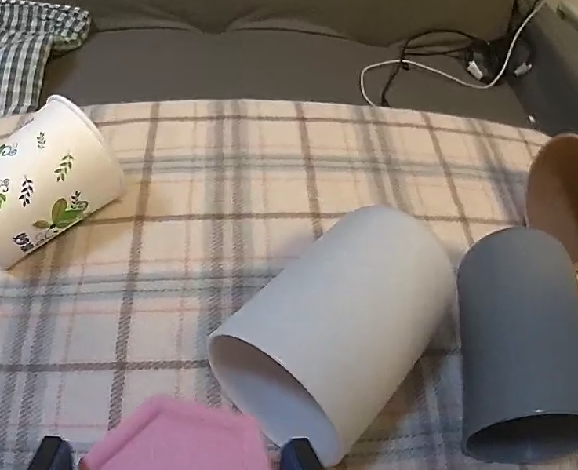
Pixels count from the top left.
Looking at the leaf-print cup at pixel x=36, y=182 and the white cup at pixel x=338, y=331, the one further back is the leaf-print cup.
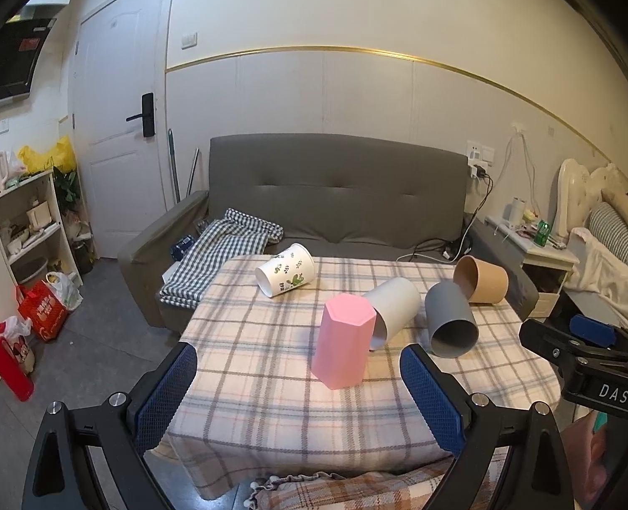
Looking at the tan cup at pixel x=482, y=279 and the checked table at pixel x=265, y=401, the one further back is the tan cup.
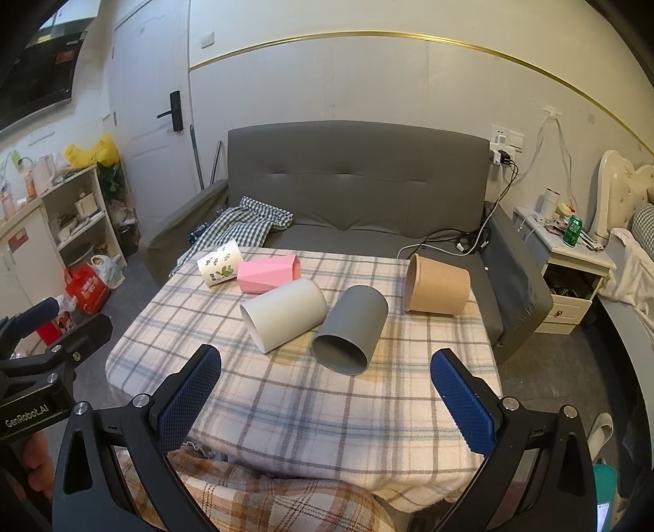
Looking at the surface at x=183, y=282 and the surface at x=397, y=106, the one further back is the surface at x=397, y=106.
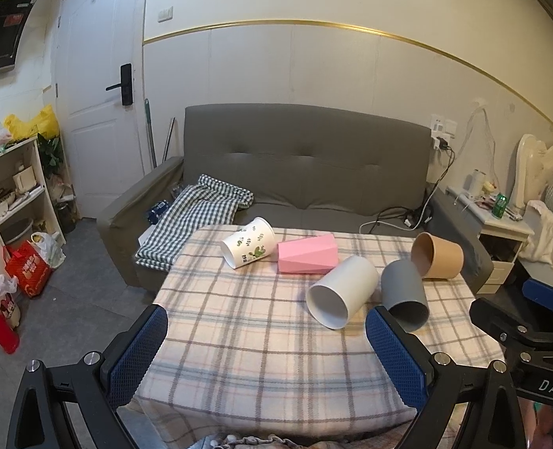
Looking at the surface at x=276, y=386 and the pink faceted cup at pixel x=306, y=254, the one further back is the pink faceted cup at pixel x=306, y=254.
